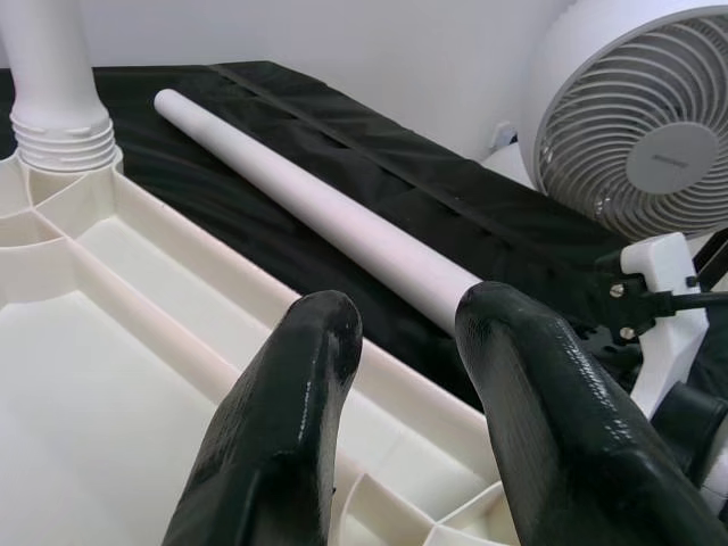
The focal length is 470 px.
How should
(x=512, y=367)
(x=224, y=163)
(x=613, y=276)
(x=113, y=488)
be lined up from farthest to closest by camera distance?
1. (x=224, y=163)
2. (x=613, y=276)
3. (x=113, y=488)
4. (x=512, y=367)

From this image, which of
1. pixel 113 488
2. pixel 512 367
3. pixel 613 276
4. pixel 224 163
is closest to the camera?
pixel 512 367

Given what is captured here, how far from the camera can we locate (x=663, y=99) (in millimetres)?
391

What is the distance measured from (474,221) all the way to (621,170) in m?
0.15

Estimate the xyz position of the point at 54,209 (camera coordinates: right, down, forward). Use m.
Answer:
(-0.167, -0.032, 0.236)

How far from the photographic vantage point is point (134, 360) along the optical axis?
8.21 inches

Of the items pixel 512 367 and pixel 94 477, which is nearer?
pixel 512 367

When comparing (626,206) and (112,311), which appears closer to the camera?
(112,311)

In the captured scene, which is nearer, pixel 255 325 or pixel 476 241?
pixel 255 325

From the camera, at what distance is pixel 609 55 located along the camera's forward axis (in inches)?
15.72

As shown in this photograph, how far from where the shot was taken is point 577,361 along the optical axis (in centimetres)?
6.5

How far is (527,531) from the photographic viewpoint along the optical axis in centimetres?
6.9

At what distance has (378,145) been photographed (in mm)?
501

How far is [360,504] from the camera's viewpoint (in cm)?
17.8

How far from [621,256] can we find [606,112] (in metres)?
0.26

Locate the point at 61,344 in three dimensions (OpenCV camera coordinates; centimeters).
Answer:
(-14.2, 3.3, 20.6)

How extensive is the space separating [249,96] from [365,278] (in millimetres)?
328

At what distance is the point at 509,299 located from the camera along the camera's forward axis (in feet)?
0.28

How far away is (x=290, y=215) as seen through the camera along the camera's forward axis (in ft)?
1.16

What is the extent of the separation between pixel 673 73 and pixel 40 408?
1.599 ft

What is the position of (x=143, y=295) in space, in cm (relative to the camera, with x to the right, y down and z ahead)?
(-12.0, 1.3, 23.8)

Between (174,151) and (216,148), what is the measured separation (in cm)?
4.3

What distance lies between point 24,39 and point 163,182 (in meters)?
0.15
